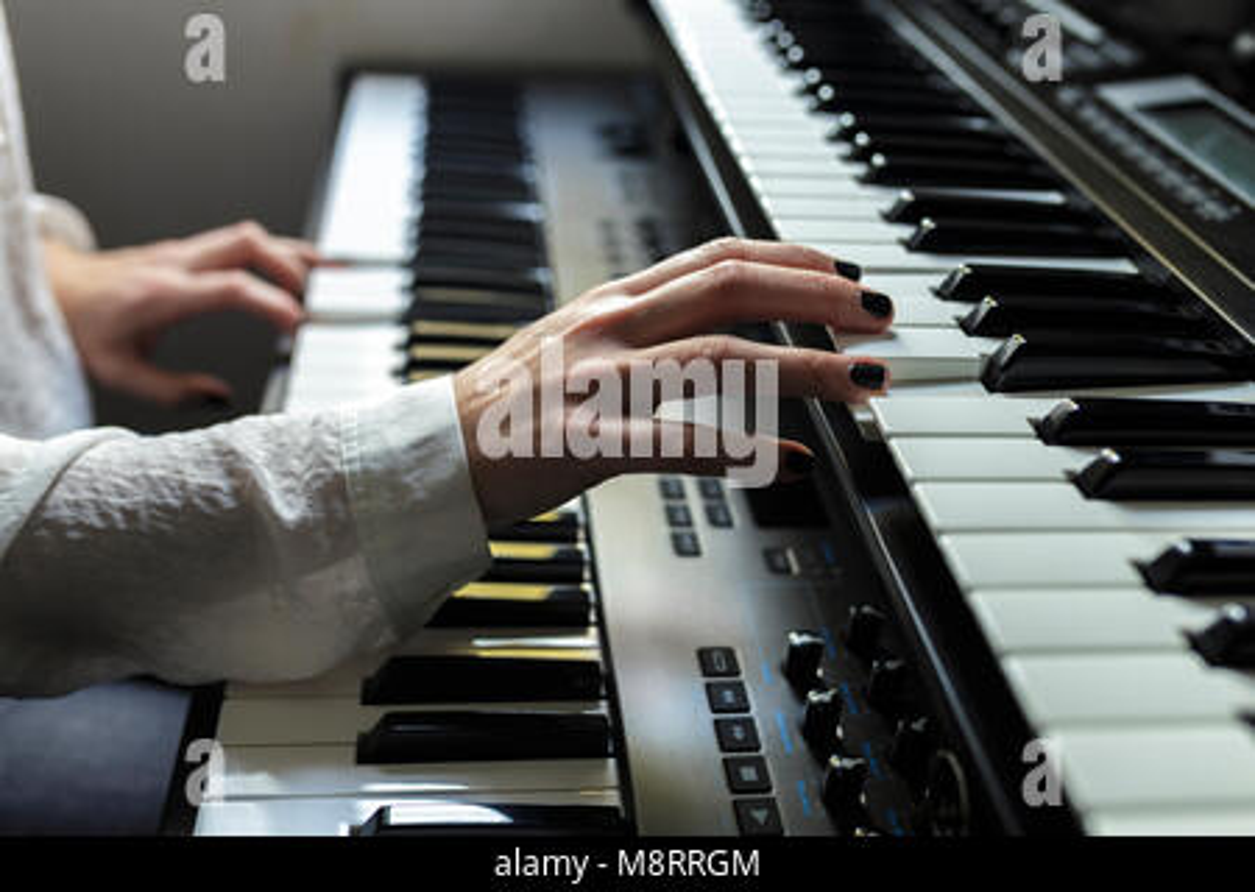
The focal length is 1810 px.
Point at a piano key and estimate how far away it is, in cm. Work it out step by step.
Pixel: (369, 806)
Edge pixels: (196, 823), (614, 801)
Size in the image = sqrt((614 - 196)^2 + (823 - 801)^2) = 419 px
Actual size ≈ 13.0 cm
Depth = focal length * actual size / size in the image = 1810 * 13.0 / 419 = 56.2 cm
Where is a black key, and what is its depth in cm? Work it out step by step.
Pixel: (492, 820)
Edge pixels: (355, 829), (626, 820)
Size in the image = sqrt((626 - 355)^2 + (829 - 820)^2) = 271 px
Actual size ≈ 8.4 cm
Depth = focal length * actual size / size in the image = 1810 * 8.4 / 271 = 56.1 cm
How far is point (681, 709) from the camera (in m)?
0.605
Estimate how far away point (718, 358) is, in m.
0.574
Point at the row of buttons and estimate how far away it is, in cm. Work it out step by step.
Pixel: (740, 740)
Edge pixels: (712, 648), (762, 834)
Size in the image = sqrt((762 - 712)^2 + (834 - 648)^2) = 193 px
Actual size ≈ 6.4 cm
Depth = focal length * actual size / size in the image = 1810 * 6.4 / 193 = 60.0 cm
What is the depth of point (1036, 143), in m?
0.768
